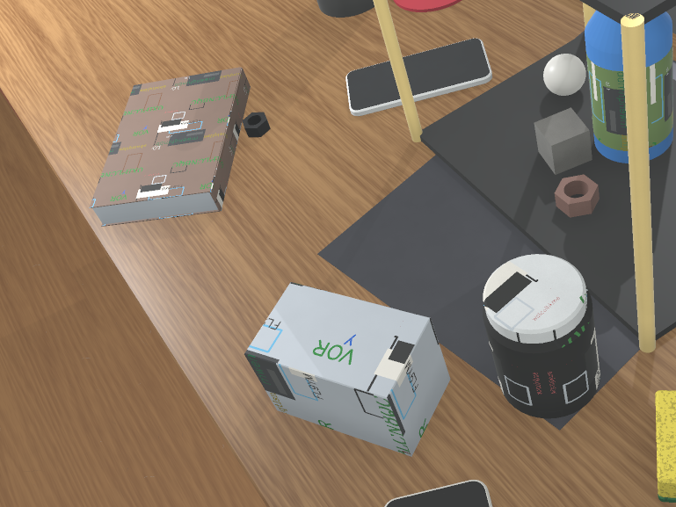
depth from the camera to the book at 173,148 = 0.985 m
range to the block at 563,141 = 0.817 m
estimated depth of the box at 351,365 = 0.670 m
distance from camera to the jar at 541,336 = 0.615 m
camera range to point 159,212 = 0.956 m
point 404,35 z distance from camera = 1.057 m
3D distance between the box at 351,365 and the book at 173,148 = 0.412 m
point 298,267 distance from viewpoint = 0.863 m
